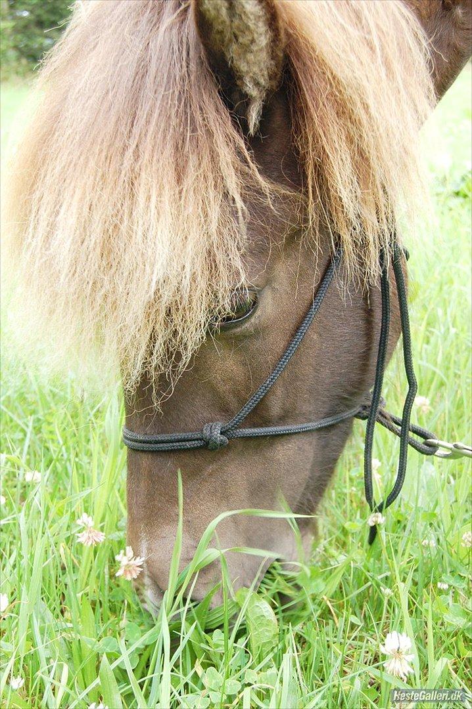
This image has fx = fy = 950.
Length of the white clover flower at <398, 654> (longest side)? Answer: 2.8 cm
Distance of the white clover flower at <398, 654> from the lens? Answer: 54.8 cm
